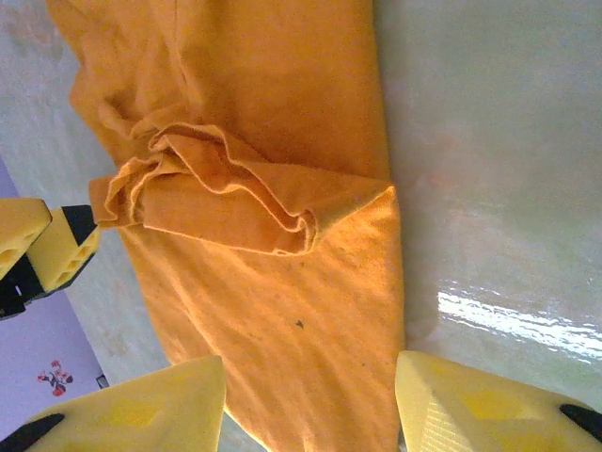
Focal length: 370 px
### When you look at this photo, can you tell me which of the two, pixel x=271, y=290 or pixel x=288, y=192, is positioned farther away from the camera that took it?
Pixel x=271, y=290

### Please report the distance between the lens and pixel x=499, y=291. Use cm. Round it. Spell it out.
Twelve centimetres

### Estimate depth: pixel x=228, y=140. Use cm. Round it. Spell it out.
Fourteen centimetres

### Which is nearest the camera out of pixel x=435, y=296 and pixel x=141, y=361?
Pixel x=435, y=296

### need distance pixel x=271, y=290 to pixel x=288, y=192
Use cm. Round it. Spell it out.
Eight centimetres

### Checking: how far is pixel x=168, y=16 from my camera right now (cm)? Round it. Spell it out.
Fifteen centimetres

